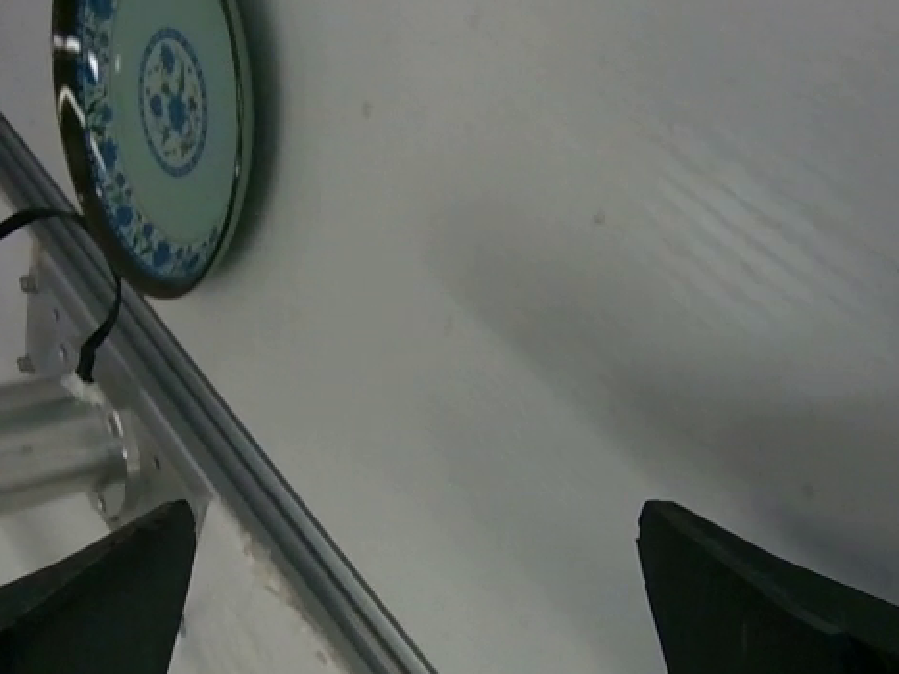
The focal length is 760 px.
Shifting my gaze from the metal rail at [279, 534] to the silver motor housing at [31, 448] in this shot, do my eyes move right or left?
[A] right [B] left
[B]
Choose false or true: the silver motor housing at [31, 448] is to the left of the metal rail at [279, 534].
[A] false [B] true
[B]
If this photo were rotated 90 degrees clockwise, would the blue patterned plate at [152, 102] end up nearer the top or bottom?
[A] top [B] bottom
[A]
